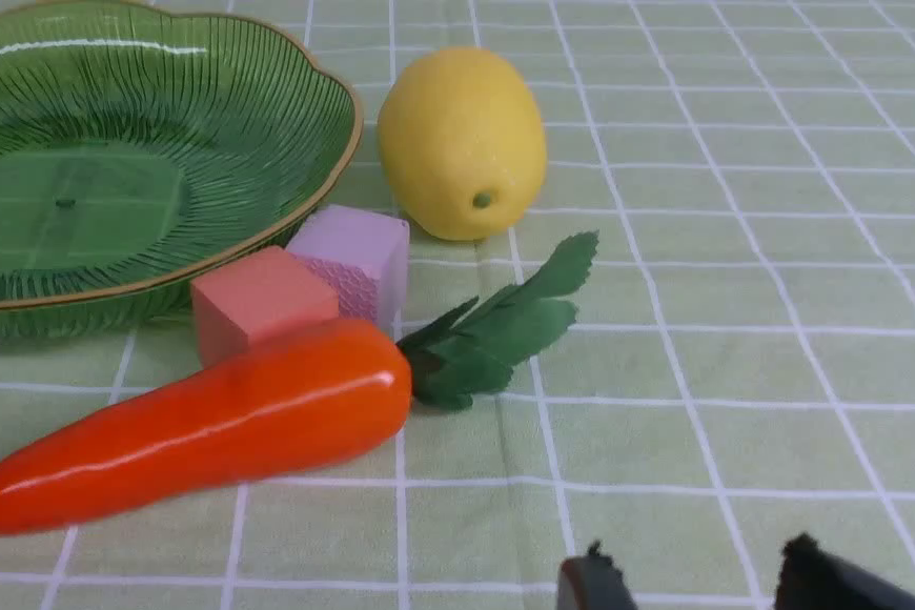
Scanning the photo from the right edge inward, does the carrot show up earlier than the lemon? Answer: no
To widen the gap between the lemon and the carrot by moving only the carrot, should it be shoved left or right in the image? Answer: left
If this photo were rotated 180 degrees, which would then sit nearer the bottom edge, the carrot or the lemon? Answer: the lemon
